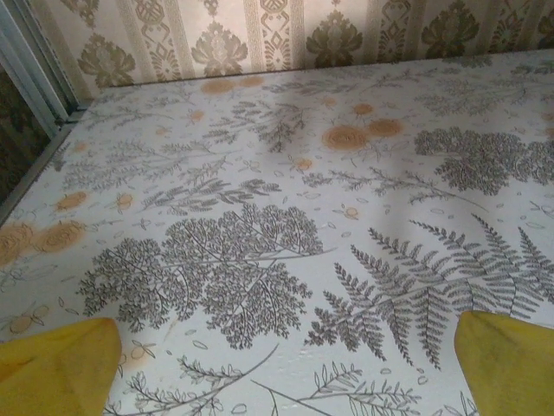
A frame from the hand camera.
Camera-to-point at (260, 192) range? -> approximately 262 mm
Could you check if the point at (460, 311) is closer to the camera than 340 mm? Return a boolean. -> true
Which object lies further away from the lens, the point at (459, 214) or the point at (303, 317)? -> the point at (459, 214)
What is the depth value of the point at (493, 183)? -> approximately 251 mm
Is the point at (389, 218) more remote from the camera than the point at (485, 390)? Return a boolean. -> true
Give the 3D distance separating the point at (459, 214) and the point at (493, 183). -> approximately 47 mm
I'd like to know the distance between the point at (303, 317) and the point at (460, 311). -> approximately 86 mm
